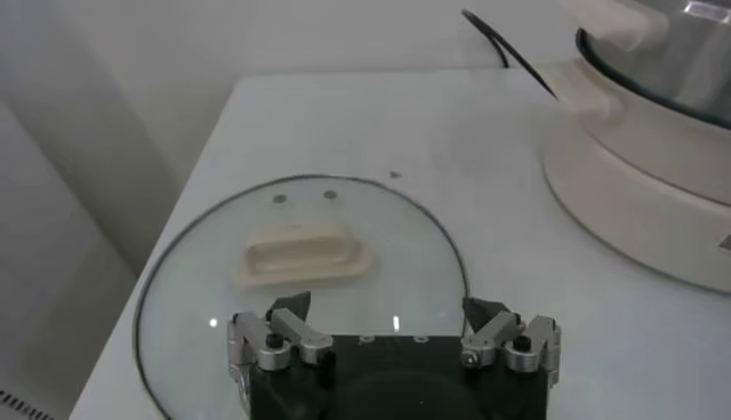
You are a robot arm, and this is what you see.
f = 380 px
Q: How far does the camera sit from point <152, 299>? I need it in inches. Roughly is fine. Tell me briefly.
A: It's roughly 13 inches from the lens.
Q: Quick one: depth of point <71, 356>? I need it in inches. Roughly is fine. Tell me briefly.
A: That's 25 inches.
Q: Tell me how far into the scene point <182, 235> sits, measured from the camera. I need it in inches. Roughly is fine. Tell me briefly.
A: Roughly 15 inches.
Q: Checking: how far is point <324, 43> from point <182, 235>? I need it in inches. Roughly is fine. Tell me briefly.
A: About 15 inches apart.
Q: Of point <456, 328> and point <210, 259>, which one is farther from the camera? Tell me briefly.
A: Looks like point <210, 259>.
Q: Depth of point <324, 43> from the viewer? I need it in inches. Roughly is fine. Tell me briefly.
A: About 23 inches.
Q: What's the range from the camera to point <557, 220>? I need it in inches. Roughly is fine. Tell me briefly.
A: Point <557, 220> sits about 15 inches away.
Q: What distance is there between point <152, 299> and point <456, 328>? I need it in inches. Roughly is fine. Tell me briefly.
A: About 10 inches apart.
